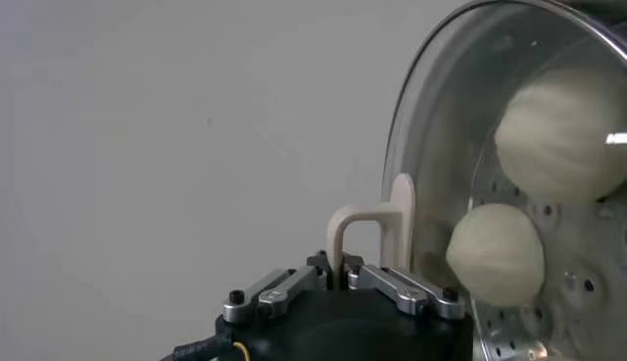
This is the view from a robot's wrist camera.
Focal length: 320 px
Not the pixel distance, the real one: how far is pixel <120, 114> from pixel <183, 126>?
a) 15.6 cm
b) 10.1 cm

b) 10.1 cm

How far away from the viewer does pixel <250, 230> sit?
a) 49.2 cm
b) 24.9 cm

a) 49.2 cm

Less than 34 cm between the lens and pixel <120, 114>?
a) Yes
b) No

b) No

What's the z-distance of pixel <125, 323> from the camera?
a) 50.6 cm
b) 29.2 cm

a) 50.6 cm

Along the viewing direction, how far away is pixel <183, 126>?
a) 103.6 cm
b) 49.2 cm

b) 49.2 cm

